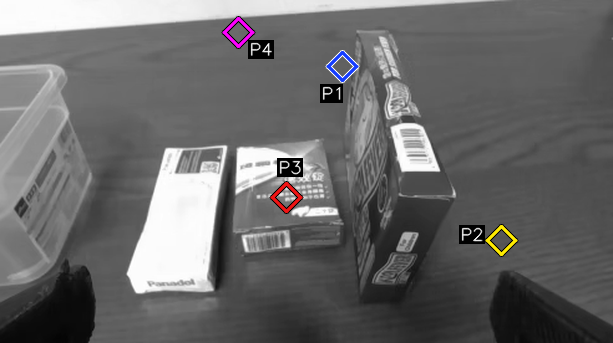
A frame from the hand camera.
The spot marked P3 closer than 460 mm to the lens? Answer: yes
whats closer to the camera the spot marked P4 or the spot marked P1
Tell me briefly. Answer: Should be the spot marked P1.
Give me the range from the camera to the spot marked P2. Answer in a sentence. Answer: I'd estimate 287 mm.
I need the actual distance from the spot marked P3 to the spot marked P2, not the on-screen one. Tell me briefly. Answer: Best guess: 153 mm.
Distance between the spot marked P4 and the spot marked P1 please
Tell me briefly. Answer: 168 mm
